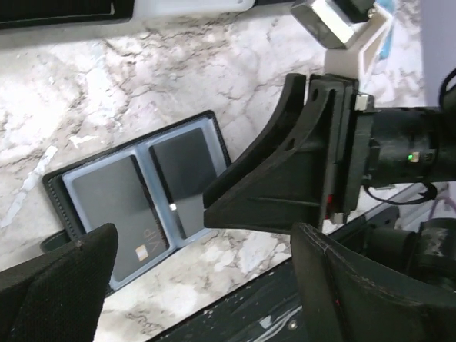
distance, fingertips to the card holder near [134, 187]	12.7 cm
